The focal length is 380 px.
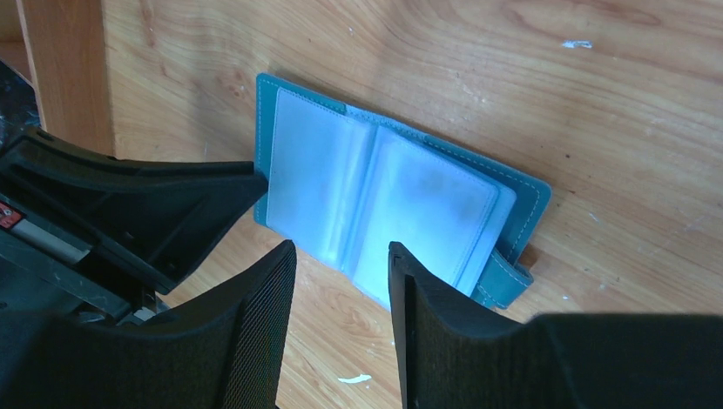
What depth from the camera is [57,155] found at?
0.18 metres

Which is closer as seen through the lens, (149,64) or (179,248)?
(179,248)

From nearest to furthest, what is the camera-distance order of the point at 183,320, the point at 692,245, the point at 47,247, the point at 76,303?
the point at 183,320 → the point at 692,245 → the point at 47,247 → the point at 76,303

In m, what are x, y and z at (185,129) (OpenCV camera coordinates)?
(-0.130, -0.056, 0.274)

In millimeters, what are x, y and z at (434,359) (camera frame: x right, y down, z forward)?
(13, 27, 65)

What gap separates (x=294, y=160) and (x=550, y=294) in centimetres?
14.7

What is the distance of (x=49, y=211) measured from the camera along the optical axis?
16.4 centimetres

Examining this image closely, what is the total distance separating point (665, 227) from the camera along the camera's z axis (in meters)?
0.14

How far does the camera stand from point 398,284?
0.365ft

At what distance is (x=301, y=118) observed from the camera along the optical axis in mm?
199

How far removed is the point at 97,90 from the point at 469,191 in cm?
31.8

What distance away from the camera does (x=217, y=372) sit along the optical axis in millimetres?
64

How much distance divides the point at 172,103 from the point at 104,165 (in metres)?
0.10

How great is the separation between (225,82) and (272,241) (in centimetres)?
11.1

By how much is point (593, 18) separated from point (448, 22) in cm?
5.2

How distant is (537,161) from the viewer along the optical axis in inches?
6.06

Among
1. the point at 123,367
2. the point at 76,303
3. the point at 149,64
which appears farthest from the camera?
the point at 149,64

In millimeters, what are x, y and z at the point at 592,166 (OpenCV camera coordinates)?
(89, -15, 144)

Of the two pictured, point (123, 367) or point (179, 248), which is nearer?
point (123, 367)

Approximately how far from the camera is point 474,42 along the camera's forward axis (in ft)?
0.49

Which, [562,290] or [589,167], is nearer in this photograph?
[589,167]

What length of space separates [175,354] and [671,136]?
0.16 metres

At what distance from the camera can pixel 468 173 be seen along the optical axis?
157 mm
